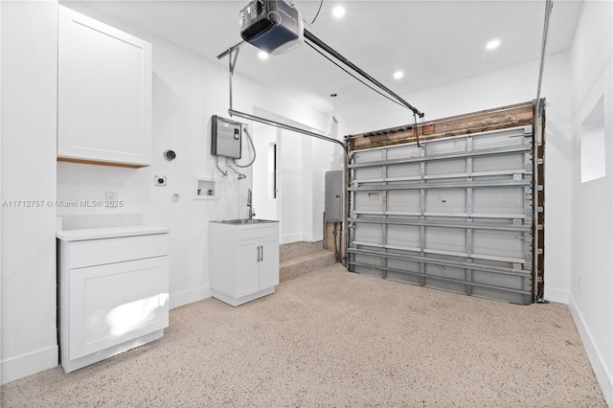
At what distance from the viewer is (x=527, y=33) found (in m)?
2.93

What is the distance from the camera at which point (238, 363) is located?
2098 millimetres

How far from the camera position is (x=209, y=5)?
2547 millimetres

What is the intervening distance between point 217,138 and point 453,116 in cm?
333

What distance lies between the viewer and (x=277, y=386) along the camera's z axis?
1.84 meters

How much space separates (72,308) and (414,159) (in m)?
4.20

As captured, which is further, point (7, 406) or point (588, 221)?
point (588, 221)

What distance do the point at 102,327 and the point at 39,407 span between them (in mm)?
523

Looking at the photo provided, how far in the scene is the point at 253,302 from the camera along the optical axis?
335 cm

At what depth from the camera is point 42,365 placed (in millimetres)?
2031

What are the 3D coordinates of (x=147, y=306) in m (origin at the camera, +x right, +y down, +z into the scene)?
(-1.34, 0.86, 2.32)

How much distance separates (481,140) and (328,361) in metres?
3.42

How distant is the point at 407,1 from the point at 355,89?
1.92 meters

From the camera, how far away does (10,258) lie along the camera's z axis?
1927 millimetres

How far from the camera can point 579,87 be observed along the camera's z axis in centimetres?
277

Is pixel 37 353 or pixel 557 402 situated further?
pixel 37 353

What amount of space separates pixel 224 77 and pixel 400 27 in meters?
2.24

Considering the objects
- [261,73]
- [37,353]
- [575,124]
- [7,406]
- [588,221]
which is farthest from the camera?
[261,73]

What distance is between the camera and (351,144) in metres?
5.03

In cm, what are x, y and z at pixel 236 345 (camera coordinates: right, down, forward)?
(-60, 120, 236)

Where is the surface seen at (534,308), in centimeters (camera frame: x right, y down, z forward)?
(263, 121, 319)

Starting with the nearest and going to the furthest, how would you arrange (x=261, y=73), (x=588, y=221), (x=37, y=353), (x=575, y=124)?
(x=37, y=353), (x=588, y=221), (x=575, y=124), (x=261, y=73)

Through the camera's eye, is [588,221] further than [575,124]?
No
